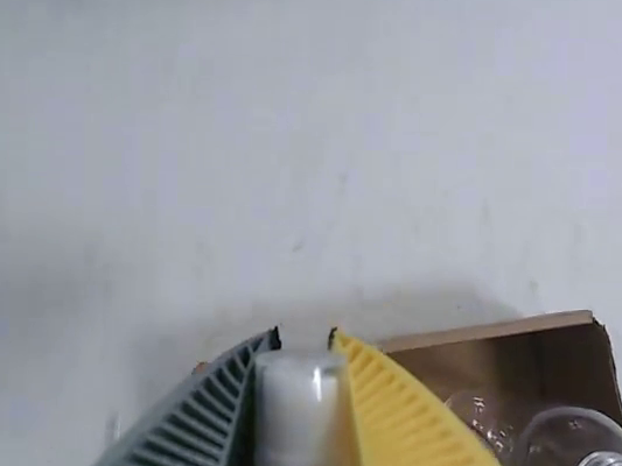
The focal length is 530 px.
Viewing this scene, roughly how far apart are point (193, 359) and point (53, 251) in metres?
0.08

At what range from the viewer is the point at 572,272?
260 mm

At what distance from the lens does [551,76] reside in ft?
0.92

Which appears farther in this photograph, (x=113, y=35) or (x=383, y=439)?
(x=113, y=35)

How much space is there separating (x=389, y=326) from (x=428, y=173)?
0.08 m

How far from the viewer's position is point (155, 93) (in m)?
0.27

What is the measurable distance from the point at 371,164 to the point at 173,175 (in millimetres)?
98

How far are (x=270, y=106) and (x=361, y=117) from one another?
4.7 cm

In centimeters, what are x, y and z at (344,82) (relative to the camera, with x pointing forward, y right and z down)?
(27.3, 1.8, -7.8)

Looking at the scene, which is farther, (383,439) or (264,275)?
(264,275)

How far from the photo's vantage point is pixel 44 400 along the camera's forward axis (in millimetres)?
233

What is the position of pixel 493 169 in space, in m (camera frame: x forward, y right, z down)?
(0.268, 0.093, -0.033)

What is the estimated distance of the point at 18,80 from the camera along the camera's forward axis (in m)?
0.26

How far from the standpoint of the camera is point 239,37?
0.28 meters

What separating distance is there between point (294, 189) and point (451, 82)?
0.10 metres

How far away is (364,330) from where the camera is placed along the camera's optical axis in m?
0.25

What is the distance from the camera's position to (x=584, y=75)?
0.28 meters

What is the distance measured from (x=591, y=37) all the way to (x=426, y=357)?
198 millimetres

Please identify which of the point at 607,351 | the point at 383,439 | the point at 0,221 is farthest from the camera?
the point at 0,221

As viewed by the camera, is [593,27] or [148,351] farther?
[593,27]

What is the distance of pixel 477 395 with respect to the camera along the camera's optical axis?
243 millimetres

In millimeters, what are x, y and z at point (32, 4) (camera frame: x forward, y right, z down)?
(273, -140, -115)

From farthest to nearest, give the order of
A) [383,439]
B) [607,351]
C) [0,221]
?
[0,221] → [607,351] → [383,439]
